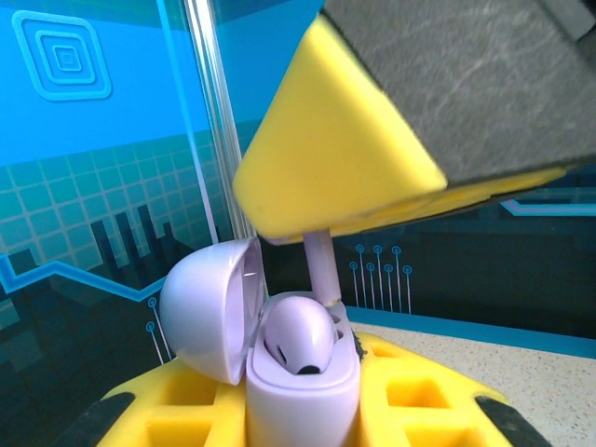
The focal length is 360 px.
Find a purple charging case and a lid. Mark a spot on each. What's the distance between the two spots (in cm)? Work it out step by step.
Purple charging case: pixel (303, 400), depth: about 5.4 cm
Lid: pixel (207, 312), depth: about 5.8 cm
Difference in the image plane: about 2.0 cm
Depth difference = 5.8 - 5.4 = 0.4 cm
Total distance = sqrt(difference in the image plane^2 + depth difference^2) = sqrt(2.0^2 + 0.4^2) = 2.0 cm
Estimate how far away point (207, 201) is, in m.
0.762
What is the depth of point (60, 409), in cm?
51.6
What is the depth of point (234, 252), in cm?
7.1
